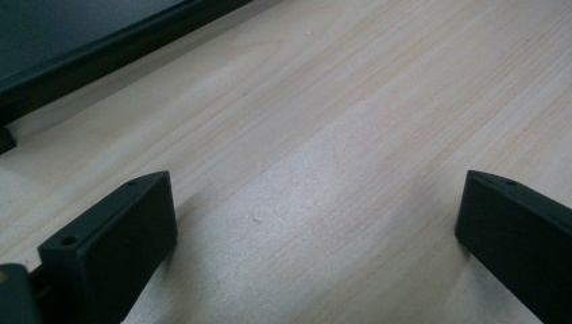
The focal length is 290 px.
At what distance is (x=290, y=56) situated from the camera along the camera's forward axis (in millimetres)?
154

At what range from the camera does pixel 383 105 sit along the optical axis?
0.140 m

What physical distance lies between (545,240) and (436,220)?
0.051m

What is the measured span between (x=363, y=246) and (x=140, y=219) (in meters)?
0.078

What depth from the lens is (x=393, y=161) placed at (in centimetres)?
12.6

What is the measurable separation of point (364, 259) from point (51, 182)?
0.435 ft

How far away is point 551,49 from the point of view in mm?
157

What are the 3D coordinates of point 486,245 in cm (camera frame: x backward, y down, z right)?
(-8.1, 2.3, 5.7)

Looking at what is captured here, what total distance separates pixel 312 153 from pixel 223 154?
0.039m

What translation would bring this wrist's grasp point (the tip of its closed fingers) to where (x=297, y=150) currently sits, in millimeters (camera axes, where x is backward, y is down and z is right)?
(-15, -11, -5)

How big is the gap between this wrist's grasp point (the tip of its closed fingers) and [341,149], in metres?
0.025

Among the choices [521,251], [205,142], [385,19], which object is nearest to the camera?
[521,251]

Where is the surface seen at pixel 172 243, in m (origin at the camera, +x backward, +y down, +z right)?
(-0.090, 0.025, -0.035)

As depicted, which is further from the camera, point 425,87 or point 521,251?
point 425,87

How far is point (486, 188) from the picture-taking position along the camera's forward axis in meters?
0.079

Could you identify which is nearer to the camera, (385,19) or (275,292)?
(275,292)

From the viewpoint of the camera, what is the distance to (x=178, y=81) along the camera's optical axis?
145mm

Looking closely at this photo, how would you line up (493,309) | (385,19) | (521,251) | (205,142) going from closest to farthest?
1. (521,251)
2. (493,309)
3. (205,142)
4. (385,19)

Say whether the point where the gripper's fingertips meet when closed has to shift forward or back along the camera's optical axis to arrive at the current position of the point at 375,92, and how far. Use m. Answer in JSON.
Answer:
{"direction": "forward", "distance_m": 0.031}

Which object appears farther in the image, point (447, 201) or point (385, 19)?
point (385, 19)

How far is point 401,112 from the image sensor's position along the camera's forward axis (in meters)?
0.138

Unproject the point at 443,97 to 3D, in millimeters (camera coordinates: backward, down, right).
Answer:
(-142, -31, 77)

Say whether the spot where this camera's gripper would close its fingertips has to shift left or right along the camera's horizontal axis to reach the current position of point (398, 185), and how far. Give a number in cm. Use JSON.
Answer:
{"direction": "right", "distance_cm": 3.7}

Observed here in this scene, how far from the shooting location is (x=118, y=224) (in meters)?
0.065

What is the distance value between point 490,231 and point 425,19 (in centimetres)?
13.8

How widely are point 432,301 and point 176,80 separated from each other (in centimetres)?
14.6

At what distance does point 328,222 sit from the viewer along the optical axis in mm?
115
